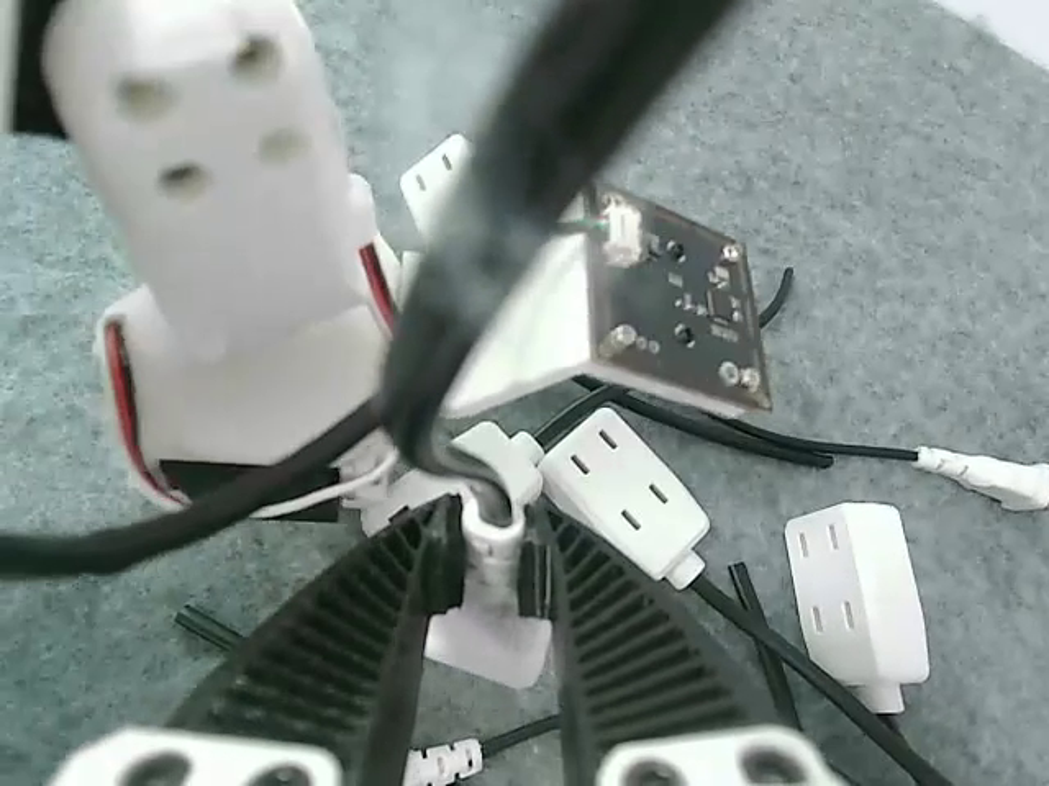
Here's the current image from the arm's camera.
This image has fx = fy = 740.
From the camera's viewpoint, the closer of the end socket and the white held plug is the white held plug.
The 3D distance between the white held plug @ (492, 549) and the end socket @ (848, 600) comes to 13 centimeters.
